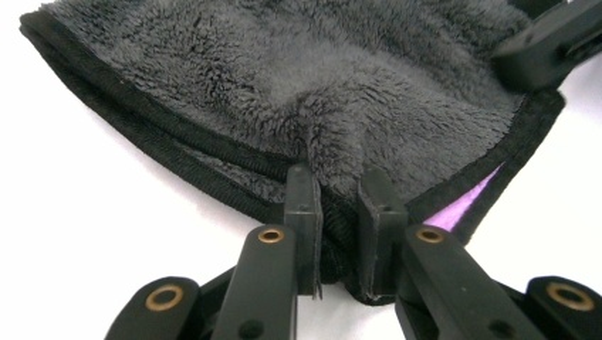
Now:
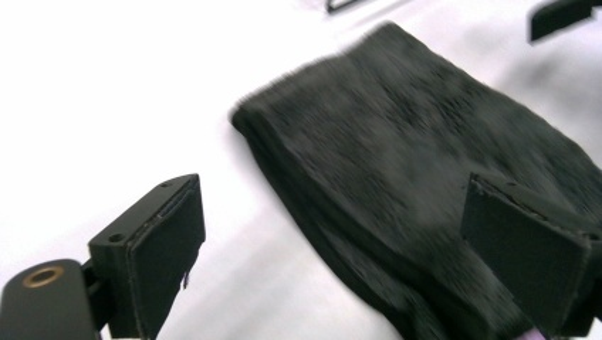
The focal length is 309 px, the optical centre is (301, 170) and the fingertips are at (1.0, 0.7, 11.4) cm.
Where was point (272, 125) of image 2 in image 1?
[72, 30]
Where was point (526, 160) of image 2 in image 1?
[416, 29]
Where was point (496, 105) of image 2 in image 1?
out of view
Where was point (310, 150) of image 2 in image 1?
[135, 57]
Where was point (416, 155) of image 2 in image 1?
[278, 45]
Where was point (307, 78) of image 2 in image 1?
out of view
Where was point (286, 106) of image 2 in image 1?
[97, 6]
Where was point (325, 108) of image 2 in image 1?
[158, 3]
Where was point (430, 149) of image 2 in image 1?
[300, 36]
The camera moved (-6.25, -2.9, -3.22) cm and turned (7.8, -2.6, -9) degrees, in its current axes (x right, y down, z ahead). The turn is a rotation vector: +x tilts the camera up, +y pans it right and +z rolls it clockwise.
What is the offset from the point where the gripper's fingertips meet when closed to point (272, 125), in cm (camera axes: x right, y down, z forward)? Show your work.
Match in image 1: (72, 30)
Lens distortion: small
With the camera's turn undone = (72, 30) rotated by (-7.8, 2.6, 9) degrees = (124, 52)
Parallax in x = 124 − 272 = -148 px
Pixels from centre = 124 − 301 = -177 px
Depth = (focal length × move right − pixels from centre × move ahead) ÷ parallax = (309 × (-6.25) − (-177) × (-3.22)) ÷ (-148) = (-1931.25 − 569.94) ÷ (-148) = -2501.19 ÷ (-148) = 16.9 cm
Right of the camera = (x − centre x) × depth ÷ focal length = (272 − 301) × 16.9 ÷ 309 = -1.6 cm
Down from the camera = (y − centre y) × depth ÷ focal length = (125 − 170) × 16.9 ÷ 309 = -2.5 cm
Offset = (right, down, depth) − fingertips = (-1.6, -2.5, 16.9) − (1.0, 0.7, 11.4) = (-2.6, -3.2, 5.5) cm
Between the fingers? no
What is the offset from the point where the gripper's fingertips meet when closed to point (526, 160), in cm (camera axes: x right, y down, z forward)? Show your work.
Match in image 1: (416, 29)
Lens distortion: small
With the camera's turn undone = (416, 29) rotated by (-7.8, 2.6, 9) degrees = (443, 95)
Parallax in x = 443 − 526 = -83 px
Pixels from centre = 443 − 301 = 142 px
Depth = (focal length × move right − pixels from centre × move ahead) ÷ parallax = (309 × (-6.25) − 142 × (-3.22)) ÷ (-83) = (-1931.25 − (-457.24)) ÷ (-83) = -1474.01 ÷ (-83) = 17.8 cm
Right of the camera = (x − centre x) × depth ÷ focal length = (526 − 301) × 17.8 ÷ 309 = 13.0 cm
Down from the camera = (y − centre y) × depth ÷ focal length = (160 − 170) × 17.8 ÷ 309 = -0.6 cm
Offset = (right, down, depth) − fingertips = (13.0, -0.6, 17.8) − (1.0, 0.7, 11.4) = (12.0, -1.3, 6.4) cm
Between the fingers? no
